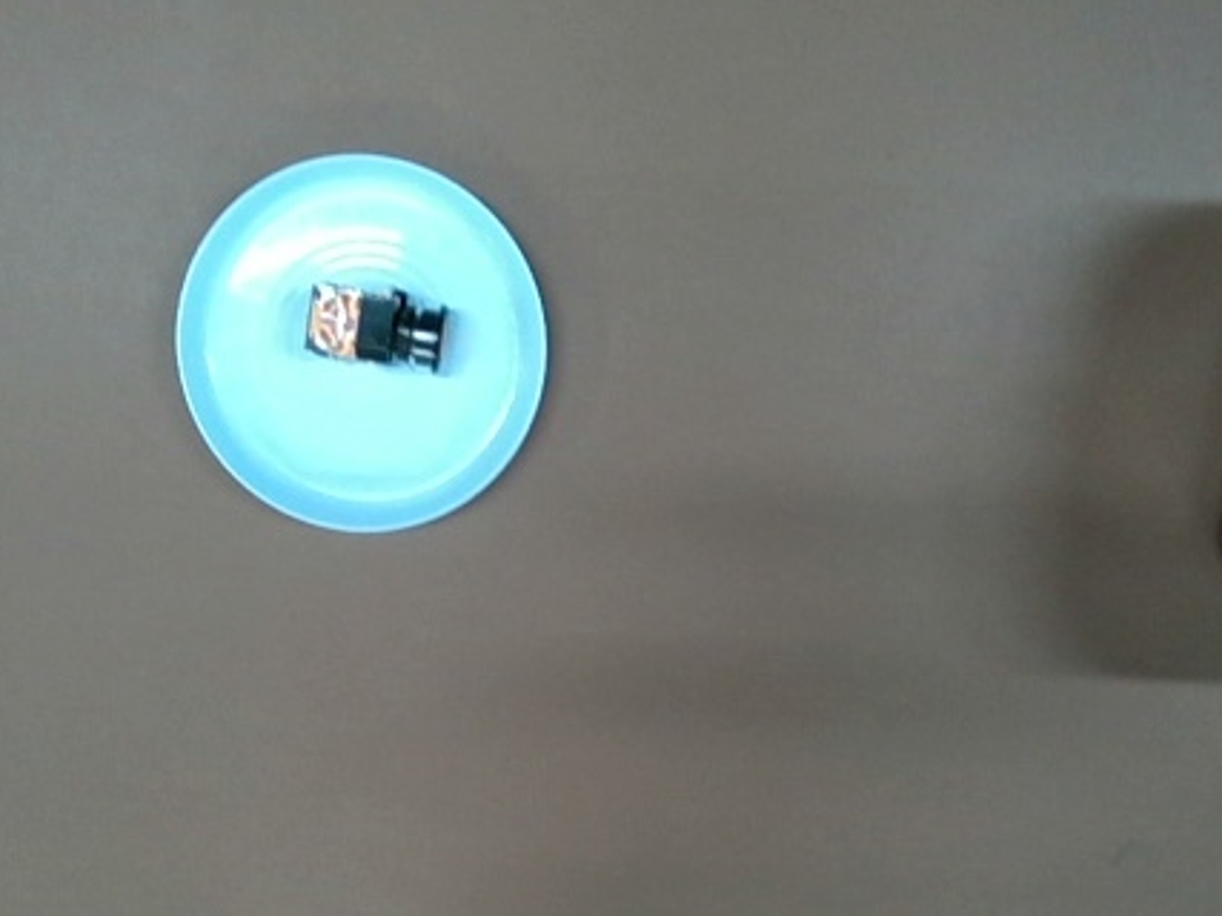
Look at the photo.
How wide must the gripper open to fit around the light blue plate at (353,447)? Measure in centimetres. about 18 centimetres
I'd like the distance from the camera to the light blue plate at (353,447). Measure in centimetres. about 58 centimetres
